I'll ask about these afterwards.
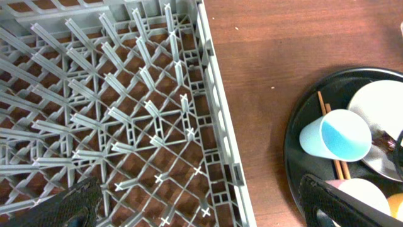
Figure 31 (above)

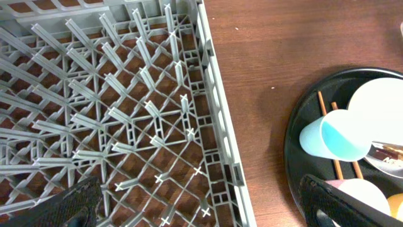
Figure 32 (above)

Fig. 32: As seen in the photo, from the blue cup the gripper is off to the left.
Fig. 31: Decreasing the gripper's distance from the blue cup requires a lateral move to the right.
